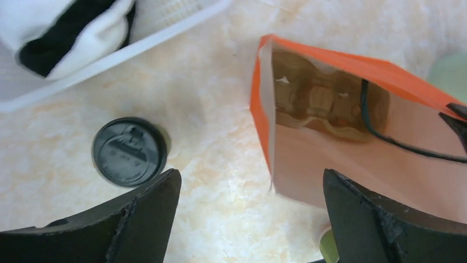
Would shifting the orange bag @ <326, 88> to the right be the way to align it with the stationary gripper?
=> No.
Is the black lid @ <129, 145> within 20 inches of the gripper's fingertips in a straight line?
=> Yes.
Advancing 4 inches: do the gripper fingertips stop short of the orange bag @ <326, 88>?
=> Yes.
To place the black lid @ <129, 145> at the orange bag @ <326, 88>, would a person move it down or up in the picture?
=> up
